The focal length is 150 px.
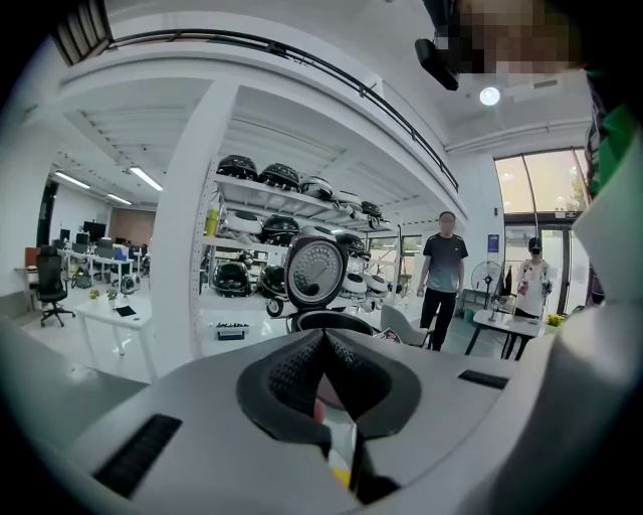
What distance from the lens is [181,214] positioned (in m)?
0.678

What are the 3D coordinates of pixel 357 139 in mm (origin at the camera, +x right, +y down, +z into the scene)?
(378, -1209, 1321)

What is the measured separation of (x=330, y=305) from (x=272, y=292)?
1.707 ft

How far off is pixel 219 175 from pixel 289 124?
120.7cm

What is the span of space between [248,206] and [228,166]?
2.121 ft

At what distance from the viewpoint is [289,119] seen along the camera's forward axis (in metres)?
1.128

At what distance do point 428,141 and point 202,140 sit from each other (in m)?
4.527

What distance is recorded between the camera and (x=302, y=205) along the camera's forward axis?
4.555 feet

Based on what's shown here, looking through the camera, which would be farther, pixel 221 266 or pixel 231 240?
pixel 221 266

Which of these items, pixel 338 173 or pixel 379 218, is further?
pixel 338 173

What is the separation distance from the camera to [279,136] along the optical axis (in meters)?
1.630

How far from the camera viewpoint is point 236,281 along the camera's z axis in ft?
3.570

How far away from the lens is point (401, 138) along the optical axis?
1423 mm

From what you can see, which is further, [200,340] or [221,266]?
[221,266]

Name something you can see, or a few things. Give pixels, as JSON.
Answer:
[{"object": "dark shirt", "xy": [440, 278]}]

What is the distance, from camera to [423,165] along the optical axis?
5.916 ft

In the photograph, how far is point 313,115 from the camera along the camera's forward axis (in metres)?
1.063

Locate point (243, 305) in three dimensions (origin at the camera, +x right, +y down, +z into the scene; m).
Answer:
(-0.550, 0.351, 0.994)
